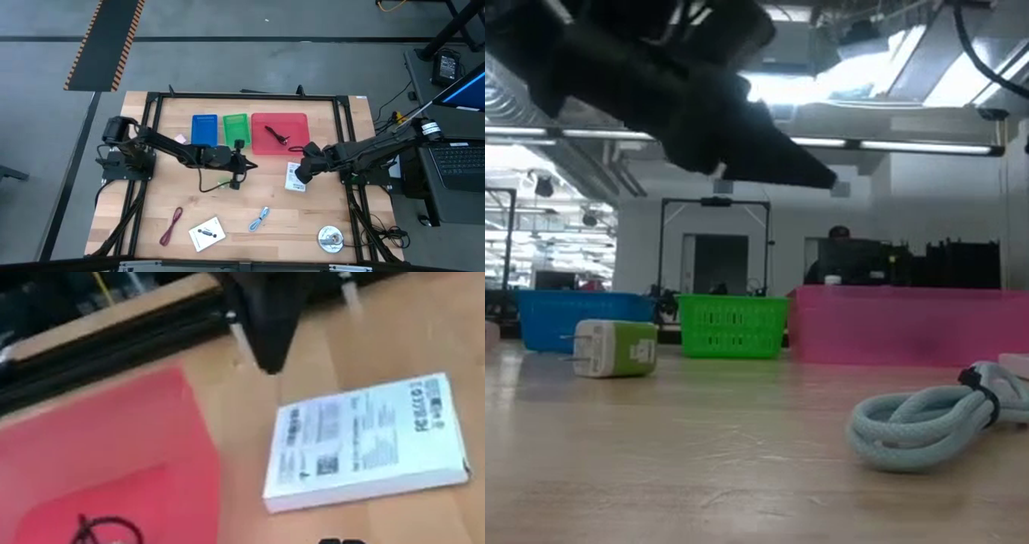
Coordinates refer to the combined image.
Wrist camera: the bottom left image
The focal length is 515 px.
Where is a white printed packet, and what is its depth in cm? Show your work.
Position in the image: (365, 443)
Edges: (268, 461), (459, 426)
Span in the image = √((459 - 268)² + (461 - 426)²) = 194 px
Physical span ≈ 12.1 cm
Distance from the camera = focal length × physical span / span in the image = 515 × 12.1 / 194 = 32.1 cm
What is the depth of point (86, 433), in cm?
36.8
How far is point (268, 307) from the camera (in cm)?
28.1
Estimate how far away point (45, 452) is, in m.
0.375
